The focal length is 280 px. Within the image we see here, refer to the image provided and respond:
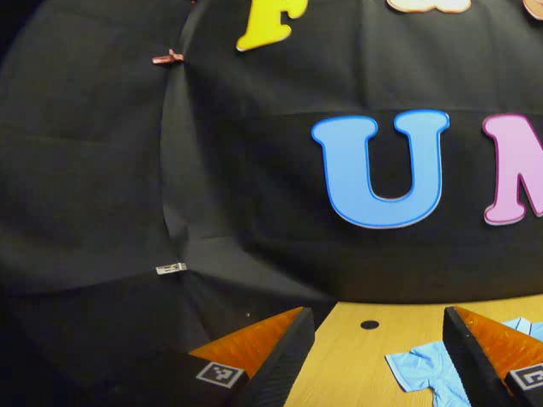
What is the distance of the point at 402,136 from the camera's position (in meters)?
0.564

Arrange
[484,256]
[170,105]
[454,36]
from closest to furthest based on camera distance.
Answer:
[454,36] < [484,256] < [170,105]

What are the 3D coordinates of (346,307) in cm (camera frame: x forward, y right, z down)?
(83.3, 21.5, 38.8)

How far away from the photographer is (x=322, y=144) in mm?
648

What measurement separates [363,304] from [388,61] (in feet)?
2.708

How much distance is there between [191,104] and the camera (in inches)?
30.94

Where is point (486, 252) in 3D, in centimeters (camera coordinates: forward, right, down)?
(55.3, 54.1, 16.1)

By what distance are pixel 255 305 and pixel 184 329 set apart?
25.6cm

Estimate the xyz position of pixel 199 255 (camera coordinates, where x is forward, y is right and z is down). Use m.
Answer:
(0.792, -0.225, 0.169)

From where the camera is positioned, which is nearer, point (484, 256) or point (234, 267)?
point (484, 256)

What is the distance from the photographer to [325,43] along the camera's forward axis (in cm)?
59.5

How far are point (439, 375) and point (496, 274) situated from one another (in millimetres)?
388

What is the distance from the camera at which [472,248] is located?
569mm

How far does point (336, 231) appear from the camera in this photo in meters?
0.717

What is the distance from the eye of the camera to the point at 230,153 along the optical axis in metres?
0.777

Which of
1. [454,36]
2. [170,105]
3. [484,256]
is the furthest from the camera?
[170,105]

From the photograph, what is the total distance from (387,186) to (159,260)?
0.655 metres

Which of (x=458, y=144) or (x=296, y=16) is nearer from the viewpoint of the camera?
(x=458, y=144)

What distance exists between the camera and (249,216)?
0.812m

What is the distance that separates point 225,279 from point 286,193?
1.134ft

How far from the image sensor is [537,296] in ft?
1.701

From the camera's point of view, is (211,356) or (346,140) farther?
(346,140)

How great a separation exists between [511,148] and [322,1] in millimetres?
696
